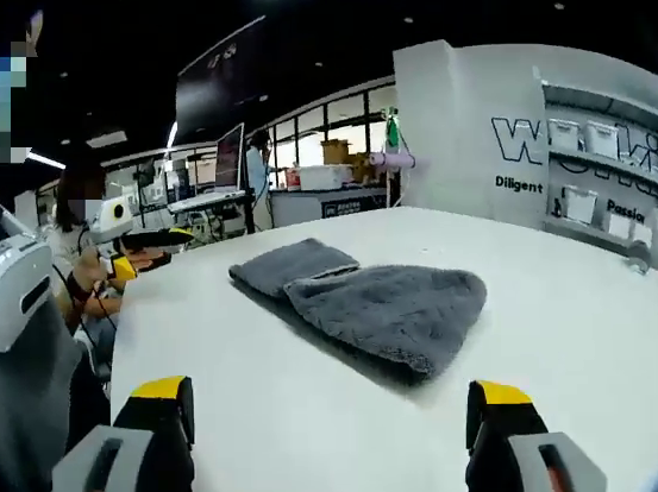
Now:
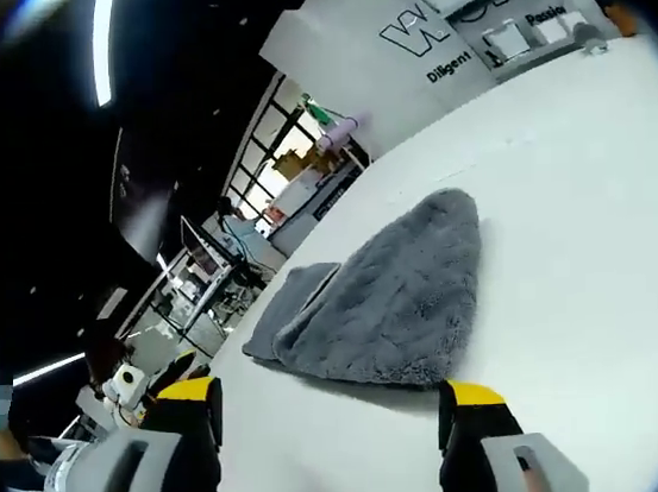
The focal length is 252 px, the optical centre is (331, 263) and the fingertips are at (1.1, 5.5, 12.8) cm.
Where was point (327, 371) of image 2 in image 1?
[341, 332]
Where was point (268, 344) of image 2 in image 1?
[276, 281]
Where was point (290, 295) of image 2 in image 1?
[308, 257]
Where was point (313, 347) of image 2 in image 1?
[330, 309]
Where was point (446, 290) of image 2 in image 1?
[451, 332]
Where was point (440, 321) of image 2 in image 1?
[440, 345]
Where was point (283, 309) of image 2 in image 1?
[299, 264]
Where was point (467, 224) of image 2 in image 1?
[478, 304]
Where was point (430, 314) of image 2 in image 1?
[436, 338]
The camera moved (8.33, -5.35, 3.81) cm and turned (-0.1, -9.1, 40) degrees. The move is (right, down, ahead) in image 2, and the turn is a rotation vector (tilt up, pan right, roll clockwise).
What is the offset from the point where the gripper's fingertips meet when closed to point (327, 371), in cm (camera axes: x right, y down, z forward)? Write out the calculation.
Match in image 1: (341, 332)
Lens distortion: small
With the camera's turn undone = (341, 332) rotated by (0.1, 9.1, -40) degrees = (422, 297)
Shift in x = 422 - 327 = 95 px
Pixels from centre = 422 - 331 = 91 px
Depth = (focal length · move right - pixels from centre · move ahead) / shift = (252 · 8.33 - 91 · 3.81) / 95 = (2099.16 - 346.71) / 95 = 1752.45 / 95 = 18.4 cm
Right of the camera ≈ -0.3 cm
Down from the camera ≈ 8.4 cm
Offset = (right, down, depth) - fingertips = (-0.3, 8.4, 18.4) - (1.1, 5.5, 12.8) = (-1.4, 2.9, 5.6) cm
Between the fingers? no
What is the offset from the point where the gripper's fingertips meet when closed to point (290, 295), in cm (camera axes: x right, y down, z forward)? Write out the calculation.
Match in image 1: (308, 257)
Lens distortion: small
With the camera's turn undone = (308, 257) rotated by (0.1, 9.1, -40) degrees = (346, 259)
Shift in x = 346 - 290 = 56 px
Pixels from centre = 346 - 331 = 15 px
Depth = (focal length · move right - pixels from centre · move ahead) / shift = (252 · 8.33 - 15 · 3.81) / 56 = (2099.16 - 57.15) / 56 = 2042.01 / 56 = 36.5 cm
Right of the camera = (x - centre x) · depth / focal length = (290 - 331) · 36.5 / 252 = -5.9 cm
Down from the camera = (y - centre y) · depth / focal length = (295 - 263) · 36.5 / 252 = 4.6 cm
Offset = (right, down, depth) - fingertips = (-5.9, 4.6, 36.5) - (1.1, 5.5, 12.8) = (-7.0, -0.9, 23.7) cm
Between the fingers? no
